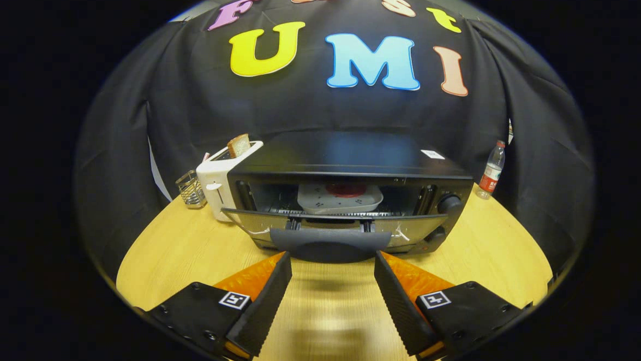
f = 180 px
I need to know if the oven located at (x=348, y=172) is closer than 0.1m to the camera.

No.

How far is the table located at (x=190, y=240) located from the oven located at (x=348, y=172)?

Roughly 0.404m.

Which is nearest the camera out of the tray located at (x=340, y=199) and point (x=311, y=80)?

The tray located at (x=340, y=199) is nearer.

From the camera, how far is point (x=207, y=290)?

About 0.065m.

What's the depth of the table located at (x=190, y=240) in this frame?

That's 0.317m.

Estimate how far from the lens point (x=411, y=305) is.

I'd estimate 0.058m.

